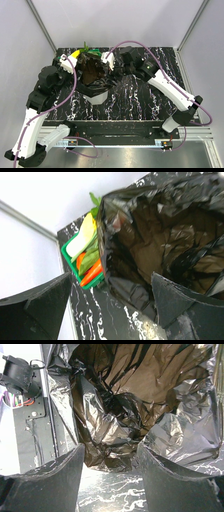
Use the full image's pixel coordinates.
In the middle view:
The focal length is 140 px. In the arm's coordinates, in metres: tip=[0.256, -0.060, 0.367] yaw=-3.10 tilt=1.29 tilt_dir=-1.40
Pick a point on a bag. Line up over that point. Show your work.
Bag: pixel (157, 235)
Spot straight below the gripper: (121, 282)
Offset right in the image ≈ 0.048 m
Offset up in the image ≈ 0.148 m
Image right, in the arm's axes = (cos(yaw), sin(yaw)) = (cos(-3.10), sin(-3.10)) = (-0.999, -0.042)
Image up, in the arm's axes = (-sin(yaw), cos(yaw)) = (0.042, -0.999)
Move = offset right * image right + offset up * image up = 0.048 * (-0.999, -0.042) + 0.148 * (0.042, -0.999) = (-0.042, -0.150) m
Goal = tip + move = (0.256, -0.060) + (-0.042, -0.150) = (0.214, -0.210) m
Length of the move = sqrt((-0.042)^2 + (-0.150)^2) = 0.156 m
Lined up before the move (within 0.02 m)? 0.156 >= 0.02, so no
